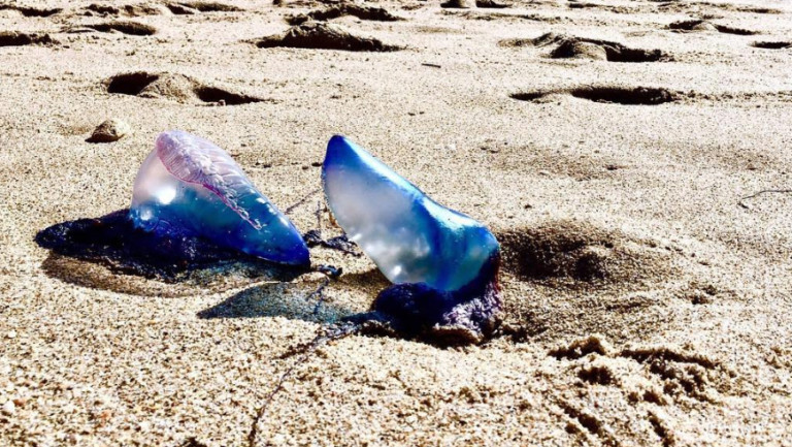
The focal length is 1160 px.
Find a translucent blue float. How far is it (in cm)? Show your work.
Pixel: (415, 247)
Opposite edges: (328, 144), (489, 331)
Size in pixels = √((489 - 328)² + (331 - 144)²) = 247 px
Actual size ≈ 10.0 cm
Depth = focal length · actual size / size in pixels = 1160 · 10.0 / 247 = 47.0 cm
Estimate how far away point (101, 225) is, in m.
0.53
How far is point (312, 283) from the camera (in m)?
0.48
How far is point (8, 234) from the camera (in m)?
0.52
